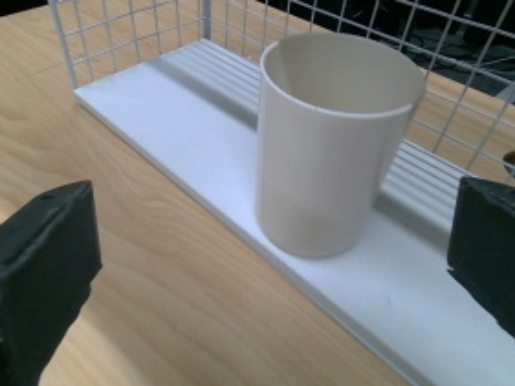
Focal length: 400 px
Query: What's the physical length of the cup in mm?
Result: 114mm
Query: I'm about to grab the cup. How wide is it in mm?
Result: 62mm
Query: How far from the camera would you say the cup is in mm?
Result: 159mm
